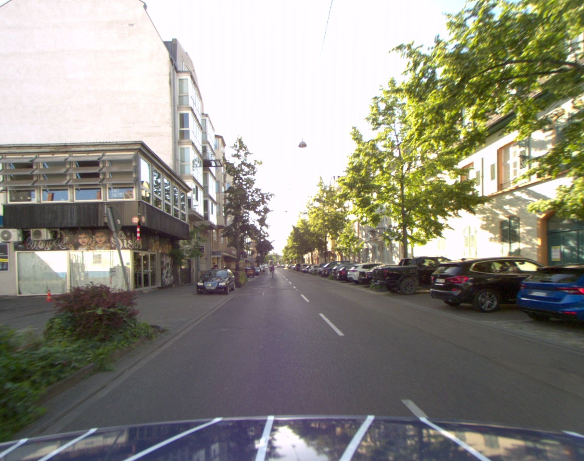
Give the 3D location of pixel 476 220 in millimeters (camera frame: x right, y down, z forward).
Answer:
(11208, -454, 19249)

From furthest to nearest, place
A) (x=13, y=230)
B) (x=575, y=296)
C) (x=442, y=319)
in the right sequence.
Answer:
(x=13, y=230), (x=442, y=319), (x=575, y=296)

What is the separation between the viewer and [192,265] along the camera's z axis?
26.1m

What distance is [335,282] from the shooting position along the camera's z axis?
85.4 ft

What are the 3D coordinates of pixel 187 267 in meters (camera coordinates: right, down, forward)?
(-9.17, 3.26, 24.96)

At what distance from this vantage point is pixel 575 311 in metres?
6.30

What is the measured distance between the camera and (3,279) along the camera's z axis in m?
13.2

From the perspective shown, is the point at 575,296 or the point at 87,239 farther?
the point at 87,239

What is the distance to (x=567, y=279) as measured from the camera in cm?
679

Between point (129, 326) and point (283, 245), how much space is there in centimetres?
7244

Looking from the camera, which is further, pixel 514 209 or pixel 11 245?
pixel 514 209

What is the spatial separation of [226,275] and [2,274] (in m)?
11.0

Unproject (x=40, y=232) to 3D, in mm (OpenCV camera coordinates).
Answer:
(-11844, 91, 13135)

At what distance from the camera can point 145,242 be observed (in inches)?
650

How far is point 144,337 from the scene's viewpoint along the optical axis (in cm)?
586

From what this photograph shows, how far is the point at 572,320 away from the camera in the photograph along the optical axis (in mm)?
6315

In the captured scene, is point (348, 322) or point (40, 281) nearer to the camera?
point (348, 322)

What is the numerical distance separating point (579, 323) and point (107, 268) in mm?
17982

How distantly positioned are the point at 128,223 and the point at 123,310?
923 centimetres

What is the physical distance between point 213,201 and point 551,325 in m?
28.4

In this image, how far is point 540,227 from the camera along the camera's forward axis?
14879 millimetres

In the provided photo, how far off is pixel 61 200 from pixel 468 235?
23.2m

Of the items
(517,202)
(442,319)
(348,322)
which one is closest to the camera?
(348,322)
